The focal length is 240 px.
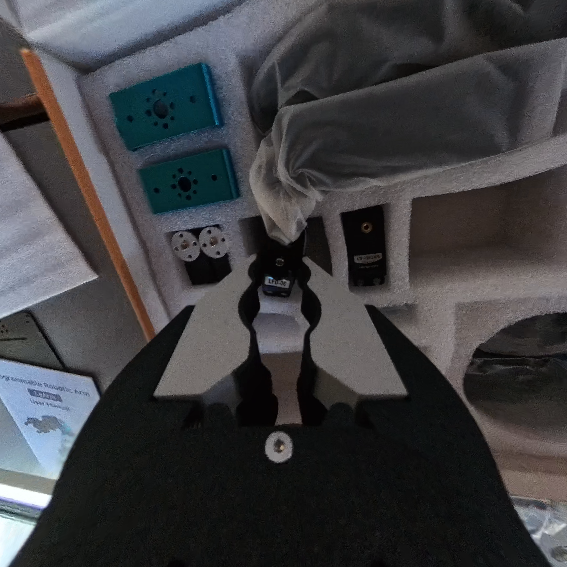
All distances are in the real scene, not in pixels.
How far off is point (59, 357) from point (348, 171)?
436mm

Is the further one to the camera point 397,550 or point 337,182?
point 337,182

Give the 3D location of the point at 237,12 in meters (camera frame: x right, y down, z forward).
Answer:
(-0.020, -0.117, 0.103)

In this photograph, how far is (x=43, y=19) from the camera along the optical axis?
103 mm

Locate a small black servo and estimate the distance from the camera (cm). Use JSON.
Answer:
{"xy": [277, 276], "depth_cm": 14.2}

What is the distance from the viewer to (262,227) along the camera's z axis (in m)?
0.148

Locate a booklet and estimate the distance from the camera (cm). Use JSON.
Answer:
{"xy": [40, 411], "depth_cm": 39.4}

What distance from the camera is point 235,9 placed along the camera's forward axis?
0.339ft

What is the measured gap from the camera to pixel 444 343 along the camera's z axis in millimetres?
141

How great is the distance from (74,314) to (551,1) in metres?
0.435

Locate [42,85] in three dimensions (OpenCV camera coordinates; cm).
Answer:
(-11.6, -9.6, 11.5)

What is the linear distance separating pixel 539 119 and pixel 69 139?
0.217 meters

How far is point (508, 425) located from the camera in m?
0.161

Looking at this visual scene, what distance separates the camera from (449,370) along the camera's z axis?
0.490 feet

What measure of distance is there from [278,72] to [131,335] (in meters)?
0.300

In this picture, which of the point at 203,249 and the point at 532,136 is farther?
the point at 203,249

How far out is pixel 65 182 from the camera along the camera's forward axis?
227 mm

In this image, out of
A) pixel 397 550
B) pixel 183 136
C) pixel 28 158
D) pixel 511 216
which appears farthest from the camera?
pixel 28 158

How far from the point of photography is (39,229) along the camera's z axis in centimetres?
24.9
